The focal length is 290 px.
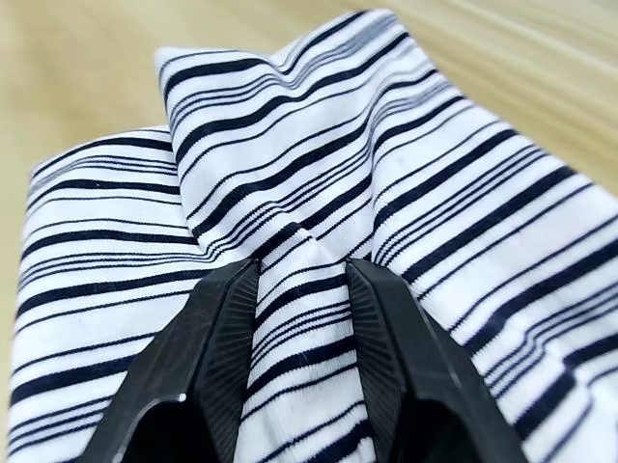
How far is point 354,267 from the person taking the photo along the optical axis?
0.270 ft

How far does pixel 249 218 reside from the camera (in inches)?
4.14

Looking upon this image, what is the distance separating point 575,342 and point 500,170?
0.193ft

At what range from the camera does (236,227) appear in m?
0.10

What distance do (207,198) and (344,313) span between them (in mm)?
70

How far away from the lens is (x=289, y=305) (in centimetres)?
8.8

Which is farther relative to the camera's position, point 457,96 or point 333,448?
point 457,96

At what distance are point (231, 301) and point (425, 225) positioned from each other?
0.07 metres

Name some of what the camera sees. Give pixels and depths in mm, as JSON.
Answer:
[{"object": "striped T-shirt", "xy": [291, 194], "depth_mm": 112}]

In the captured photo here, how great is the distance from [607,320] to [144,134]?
0.17 metres

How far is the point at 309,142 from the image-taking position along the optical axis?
121 millimetres

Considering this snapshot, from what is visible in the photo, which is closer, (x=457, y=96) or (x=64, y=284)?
(x=64, y=284)

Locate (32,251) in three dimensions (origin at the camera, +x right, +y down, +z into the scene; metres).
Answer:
(-0.092, 0.001, 0.097)

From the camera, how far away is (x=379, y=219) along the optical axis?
102 millimetres

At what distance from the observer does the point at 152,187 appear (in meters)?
0.12

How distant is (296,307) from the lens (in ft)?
0.28

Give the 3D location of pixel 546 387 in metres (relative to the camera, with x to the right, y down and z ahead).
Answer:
(0.057, 0.033, 0.070)
